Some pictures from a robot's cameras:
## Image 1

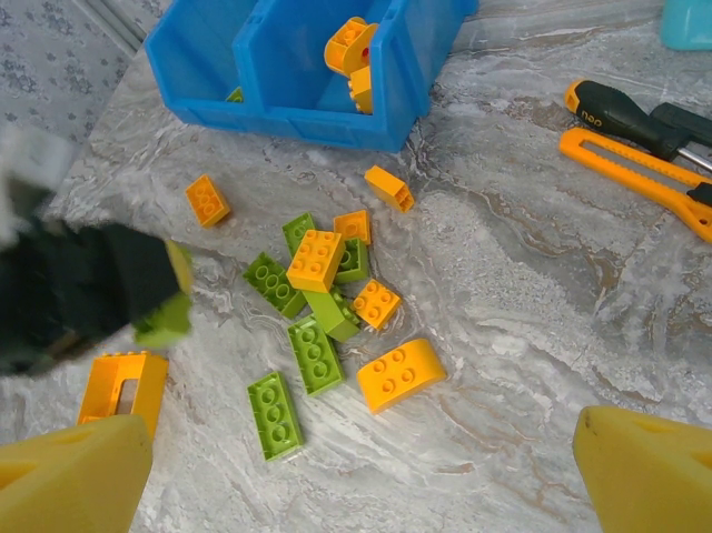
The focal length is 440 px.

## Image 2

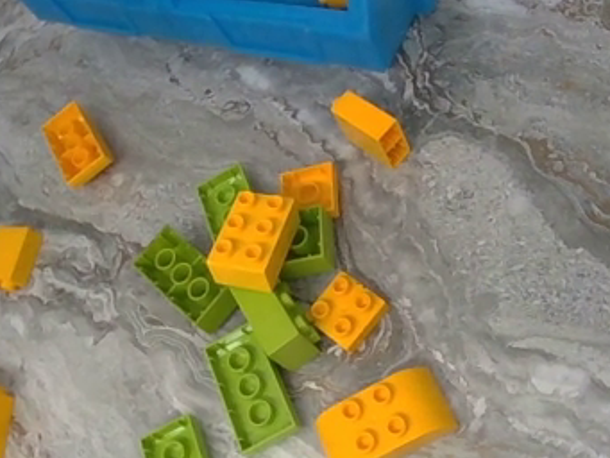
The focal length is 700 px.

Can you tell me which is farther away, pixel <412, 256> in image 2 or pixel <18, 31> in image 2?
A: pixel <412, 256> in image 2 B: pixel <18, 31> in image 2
B
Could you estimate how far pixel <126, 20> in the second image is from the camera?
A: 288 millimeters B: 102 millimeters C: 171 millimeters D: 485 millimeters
D
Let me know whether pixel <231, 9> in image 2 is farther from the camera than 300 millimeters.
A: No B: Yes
B
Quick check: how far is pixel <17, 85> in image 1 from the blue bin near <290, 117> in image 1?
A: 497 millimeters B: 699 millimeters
A
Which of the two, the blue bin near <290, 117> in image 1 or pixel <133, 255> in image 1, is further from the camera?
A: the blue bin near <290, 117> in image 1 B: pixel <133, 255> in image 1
A
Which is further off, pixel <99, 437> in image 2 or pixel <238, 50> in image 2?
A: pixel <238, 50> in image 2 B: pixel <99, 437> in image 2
A
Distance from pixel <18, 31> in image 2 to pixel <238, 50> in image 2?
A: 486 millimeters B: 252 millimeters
B
